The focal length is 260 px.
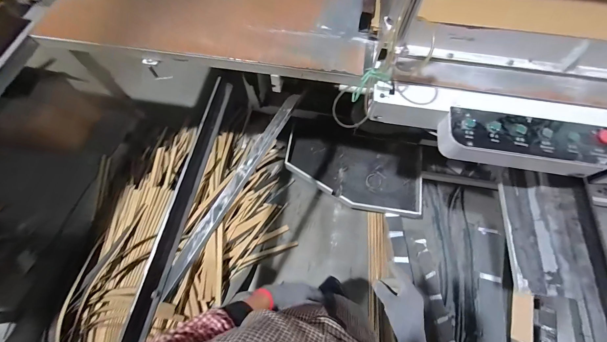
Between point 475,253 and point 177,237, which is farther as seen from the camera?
point 475,253

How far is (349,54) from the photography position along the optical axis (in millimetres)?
887

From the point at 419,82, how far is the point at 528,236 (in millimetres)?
635

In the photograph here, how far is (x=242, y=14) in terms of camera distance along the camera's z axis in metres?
1.871

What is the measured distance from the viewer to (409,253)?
1.400 meters

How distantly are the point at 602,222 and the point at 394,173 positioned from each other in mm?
832

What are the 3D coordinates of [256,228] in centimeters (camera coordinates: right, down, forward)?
(-27.0, 32.8, 147.0)

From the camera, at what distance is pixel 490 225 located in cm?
141.3

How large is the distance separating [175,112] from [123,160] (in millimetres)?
436

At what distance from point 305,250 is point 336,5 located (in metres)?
1.188

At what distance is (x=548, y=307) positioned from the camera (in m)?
1.262

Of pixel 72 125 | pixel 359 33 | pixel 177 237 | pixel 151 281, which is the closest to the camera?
pixel 151 281

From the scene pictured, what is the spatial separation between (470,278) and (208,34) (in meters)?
2.218

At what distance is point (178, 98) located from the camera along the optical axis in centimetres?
174.7

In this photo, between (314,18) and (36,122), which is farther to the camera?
(36,122)

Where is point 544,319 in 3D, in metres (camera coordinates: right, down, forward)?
(1.183, 0.729, 1.260)

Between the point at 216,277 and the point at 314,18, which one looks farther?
the point at 216,277

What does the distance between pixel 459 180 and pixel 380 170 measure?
0.467m

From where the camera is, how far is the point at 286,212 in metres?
1.526

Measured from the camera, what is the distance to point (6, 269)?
126.3cm

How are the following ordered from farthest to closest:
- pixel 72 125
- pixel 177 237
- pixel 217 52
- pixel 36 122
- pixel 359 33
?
pixel 217 52 > pixel 72 125 > pixel 36 122 > pixel 359 33 > pixel 177 237

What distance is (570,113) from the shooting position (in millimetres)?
745

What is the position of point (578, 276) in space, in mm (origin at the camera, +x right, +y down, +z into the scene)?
(812, 311, 759)
